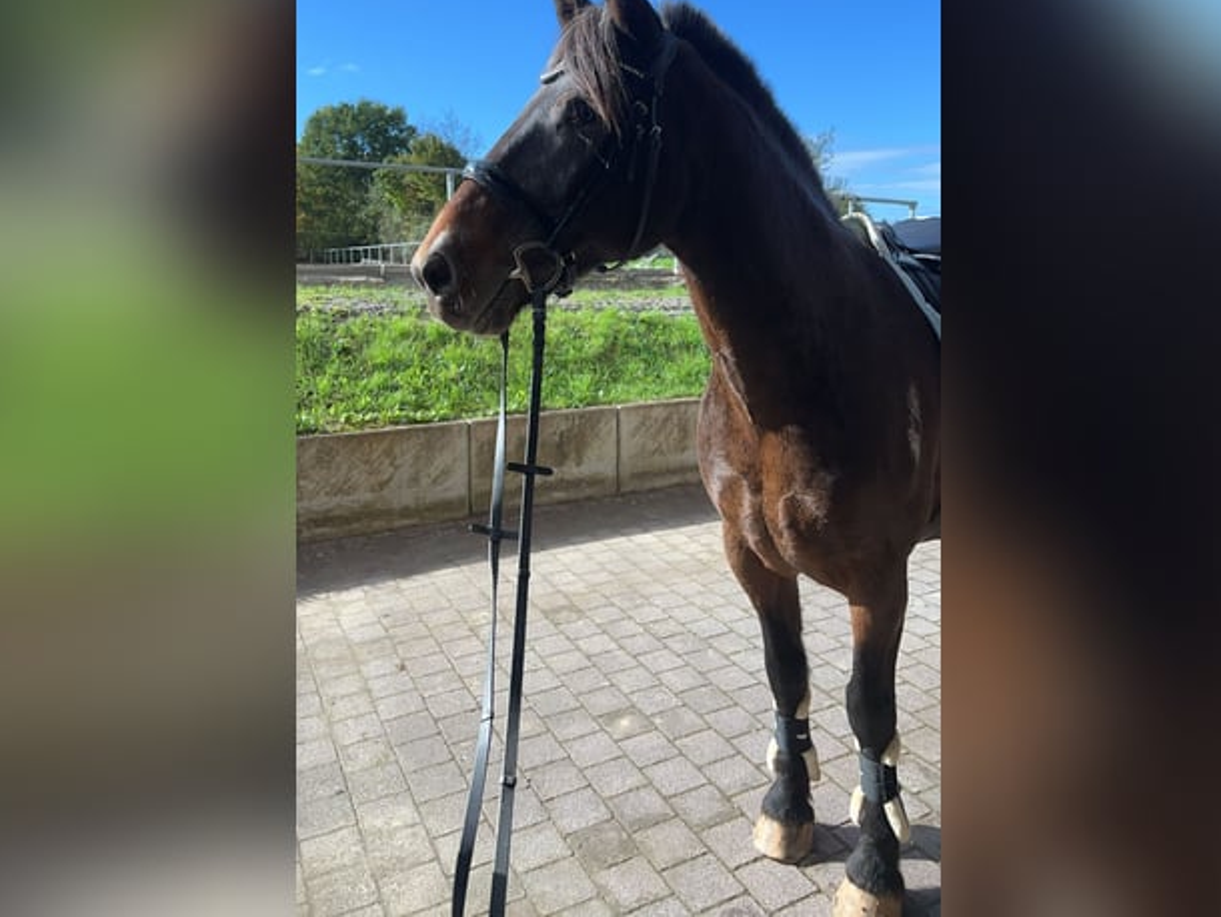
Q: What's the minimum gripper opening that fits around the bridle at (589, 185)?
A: Just about 0.27 m.
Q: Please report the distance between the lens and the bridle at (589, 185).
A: Somewhere near 1.45 m.
